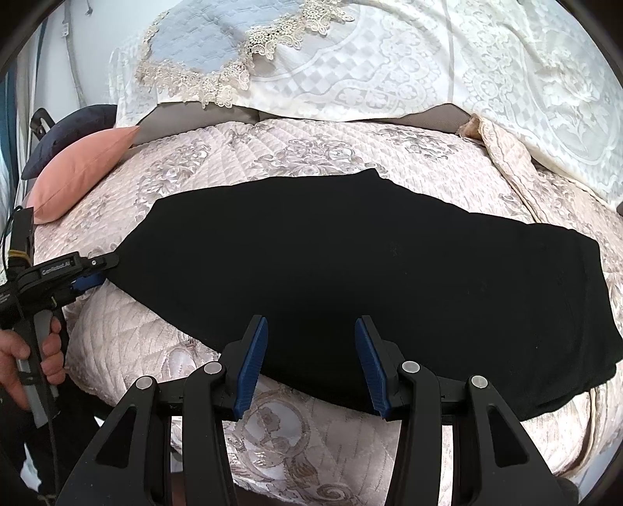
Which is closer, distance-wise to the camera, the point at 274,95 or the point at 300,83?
the point at 300,83

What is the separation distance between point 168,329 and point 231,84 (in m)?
0.605

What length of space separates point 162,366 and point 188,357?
0.026m

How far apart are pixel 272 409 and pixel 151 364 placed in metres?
0.105

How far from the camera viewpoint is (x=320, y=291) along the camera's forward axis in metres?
0.172

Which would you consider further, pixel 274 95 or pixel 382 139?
pixel 274 95

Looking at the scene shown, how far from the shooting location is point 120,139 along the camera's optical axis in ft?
1.508

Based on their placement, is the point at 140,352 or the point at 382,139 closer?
the point at 140,352

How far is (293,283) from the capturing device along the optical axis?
17.9 cm

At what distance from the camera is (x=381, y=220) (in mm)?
213

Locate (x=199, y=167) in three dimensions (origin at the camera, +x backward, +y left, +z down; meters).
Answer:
(-0.410, 0.216, -0.184)

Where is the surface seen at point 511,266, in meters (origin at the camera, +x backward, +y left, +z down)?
(-0.157, -0.178, 0.004)

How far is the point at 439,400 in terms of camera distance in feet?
0.188

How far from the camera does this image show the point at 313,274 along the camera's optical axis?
0.183 m

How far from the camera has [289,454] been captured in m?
0.111

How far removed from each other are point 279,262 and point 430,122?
459 millimetres

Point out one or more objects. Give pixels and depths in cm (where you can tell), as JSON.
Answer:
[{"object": "quilted sofa seat", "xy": [312, 148], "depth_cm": 36.4}, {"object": "pink cushion", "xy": [82, 175]}]

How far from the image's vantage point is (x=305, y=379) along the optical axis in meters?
0.134
